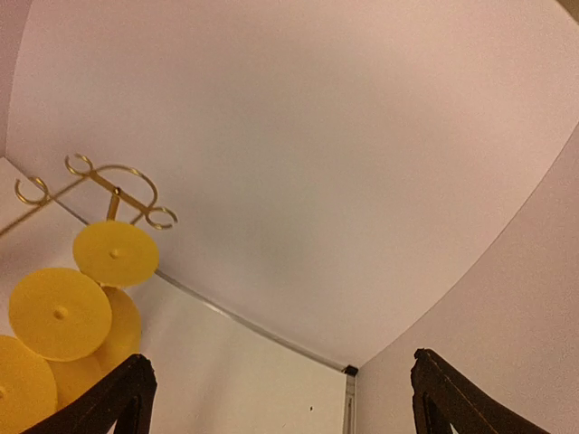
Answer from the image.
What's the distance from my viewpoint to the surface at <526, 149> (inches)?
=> 17.0 inches
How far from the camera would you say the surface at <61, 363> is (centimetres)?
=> 14.0 centimetres
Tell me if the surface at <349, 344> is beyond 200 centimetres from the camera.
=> Nope
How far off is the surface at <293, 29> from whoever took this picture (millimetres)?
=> 430 millimetres
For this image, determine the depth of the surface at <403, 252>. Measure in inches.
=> 22.3 inches
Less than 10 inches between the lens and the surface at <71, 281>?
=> Yep
